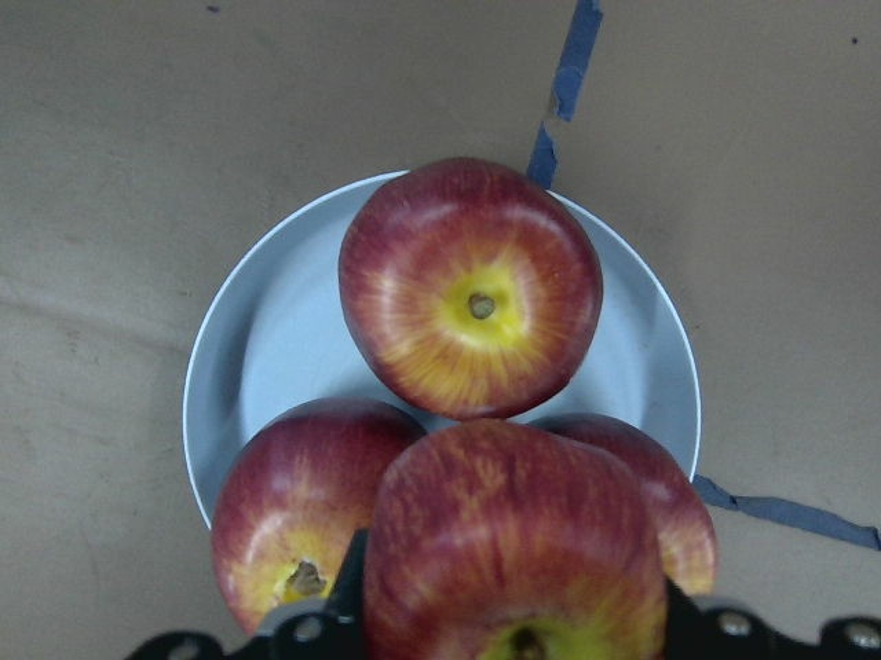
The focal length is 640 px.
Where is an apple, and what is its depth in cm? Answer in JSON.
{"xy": [472, 278], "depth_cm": 16.7}
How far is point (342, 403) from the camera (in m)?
0.21
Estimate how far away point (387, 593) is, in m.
0.11
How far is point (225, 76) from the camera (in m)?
0.23
